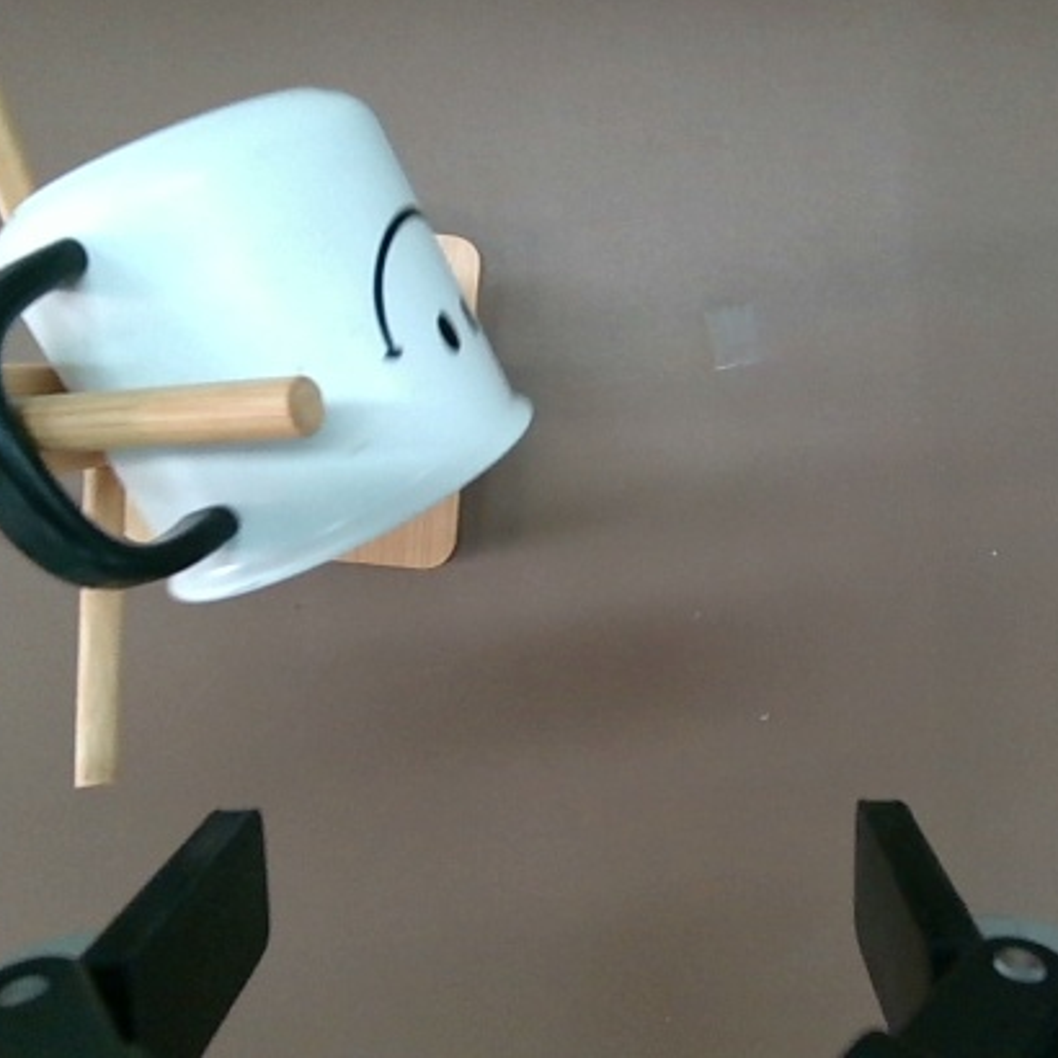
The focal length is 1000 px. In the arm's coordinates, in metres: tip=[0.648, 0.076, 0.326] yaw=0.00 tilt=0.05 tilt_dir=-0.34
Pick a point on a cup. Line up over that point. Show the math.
Cup: pixel (246, 243)
Spot straight below the gripper: (578, 507)
Offset right in the image: about -0.064 m
Offset up in the image: about 0.101 m
Image right, in the arm's axes = (cos(yaw), sin(yaw)) = (cos(0.00), sin(0.00)) = (1.000, 0.000)
Image up, in the arm's axes = (-sin(yaw), cos(yaw)) = (0.000, 1.000)
Move = offset right * image right + offset up * image up = -0.064 * (1.000, 0.000) + 0.101 * (0.000, 1.000) = (-0.064, 0.101) m
Goal = tip + move = (0.648, 0.076) + (-0.064, 0.101) = (0.584, 0.177) m
Distance to move = sqrt((-0.064)^2 + 0.101^2) = 0.120 m
Lined up already (within 0.02 m)? 0.120 >= 0.02, so no
